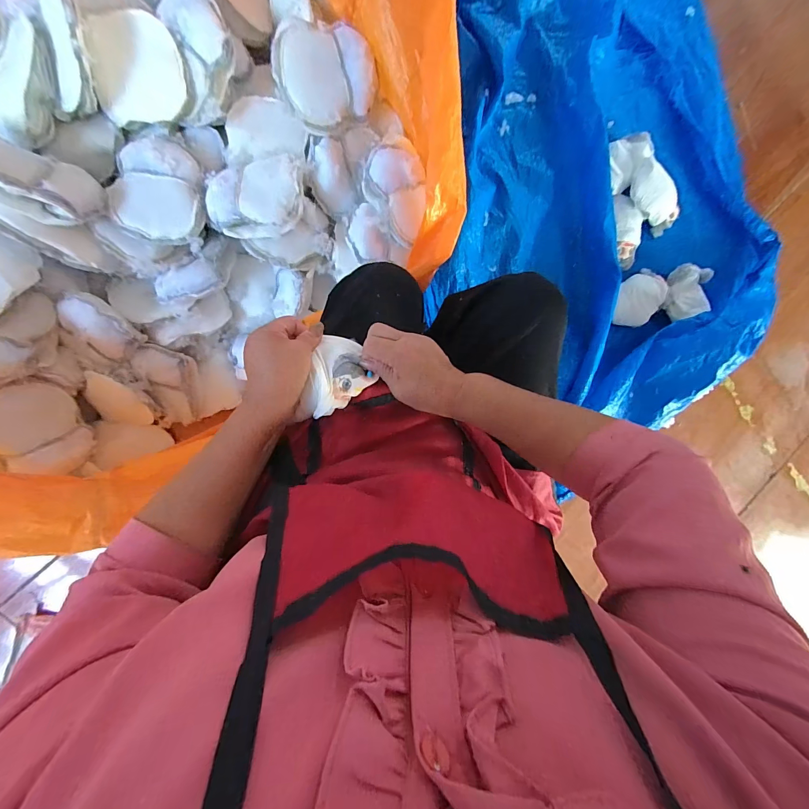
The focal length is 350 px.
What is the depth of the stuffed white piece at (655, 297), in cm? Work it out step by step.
Edge pixels: (612, 318), (710, 304)
True span ≈ 26.1 cm
Apparent span = √((710 - 612)² + (318 - 304)²) = 99 px
Depth = focal length × true span / apparent span = 350 × 26.1 / 99 = 92.3 cm
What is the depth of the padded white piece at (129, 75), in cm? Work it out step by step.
Edge pixels: (126, 8), (126, 128)
True span ≈ 19.4 cm
Apparent span = 128 - 8 = 120 px
Depth = focal length × true span / apparent span = 350 × 19.4 / 120 = 56.6 cm
